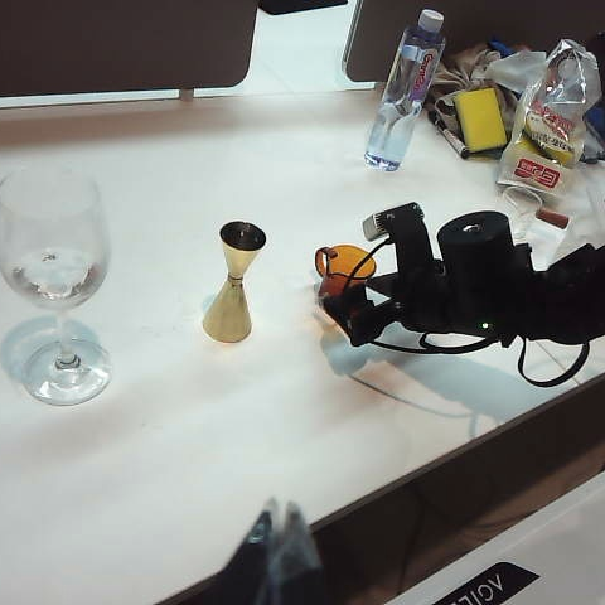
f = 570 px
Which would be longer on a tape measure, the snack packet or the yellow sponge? the snack packet
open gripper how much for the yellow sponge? 7.2 cm
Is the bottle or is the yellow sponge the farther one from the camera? the yellow sponge
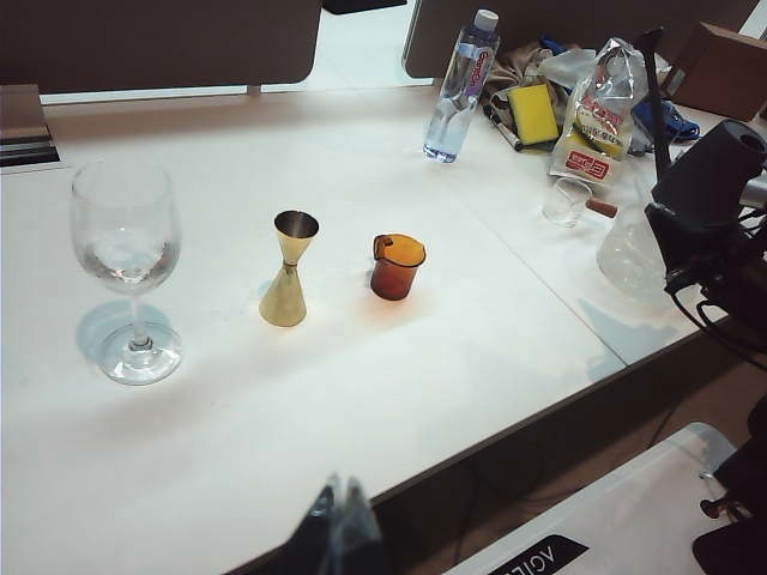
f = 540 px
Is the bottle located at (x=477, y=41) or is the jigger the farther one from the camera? the bottle
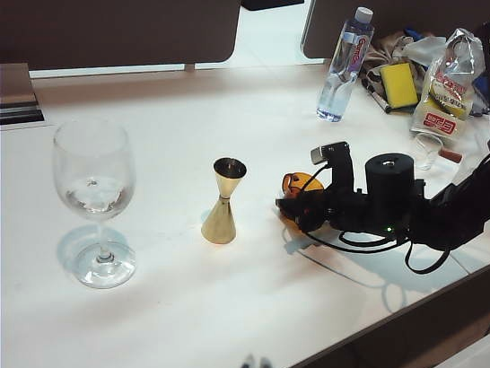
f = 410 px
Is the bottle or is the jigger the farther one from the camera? the bottle
